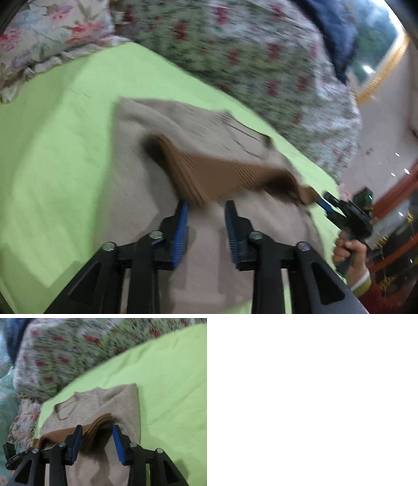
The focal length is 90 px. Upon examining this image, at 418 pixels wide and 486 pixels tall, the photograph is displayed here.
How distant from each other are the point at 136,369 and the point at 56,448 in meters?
0.23

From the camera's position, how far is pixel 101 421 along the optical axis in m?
0.14

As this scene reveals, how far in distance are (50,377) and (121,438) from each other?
0.43 m

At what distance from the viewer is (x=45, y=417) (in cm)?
43.1

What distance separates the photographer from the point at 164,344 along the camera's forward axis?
0.18 meters

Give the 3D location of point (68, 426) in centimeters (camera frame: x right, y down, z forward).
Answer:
(-11.0, 7.7, 26.5)

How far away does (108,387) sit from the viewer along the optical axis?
243mm

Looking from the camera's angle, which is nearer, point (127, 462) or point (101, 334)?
point (127, 462)

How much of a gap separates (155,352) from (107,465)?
0.916 ft

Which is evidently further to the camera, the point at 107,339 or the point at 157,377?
the point at 107,339

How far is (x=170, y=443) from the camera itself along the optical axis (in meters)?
0.10

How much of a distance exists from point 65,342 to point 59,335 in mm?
35

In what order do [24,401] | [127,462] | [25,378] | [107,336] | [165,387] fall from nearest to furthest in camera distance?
[127,462] → [165,387] → [107,336] → [25,378] → [24,401]

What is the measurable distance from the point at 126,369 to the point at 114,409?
121mm

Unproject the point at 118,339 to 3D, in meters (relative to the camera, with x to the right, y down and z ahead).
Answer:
(0.052, -0.196, 0.241)

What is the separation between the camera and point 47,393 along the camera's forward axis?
1.582 ft

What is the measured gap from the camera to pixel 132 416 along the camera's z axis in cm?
15.5

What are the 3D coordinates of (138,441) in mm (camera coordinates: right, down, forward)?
(56, 63, 131)

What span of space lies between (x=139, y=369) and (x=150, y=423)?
13.1 centimetres

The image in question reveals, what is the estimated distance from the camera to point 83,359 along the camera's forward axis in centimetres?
31.0

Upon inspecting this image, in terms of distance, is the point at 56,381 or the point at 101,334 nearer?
the point at 101,334

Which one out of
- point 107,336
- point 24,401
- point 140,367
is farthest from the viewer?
point 24,401

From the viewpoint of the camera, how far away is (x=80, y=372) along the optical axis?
365mm
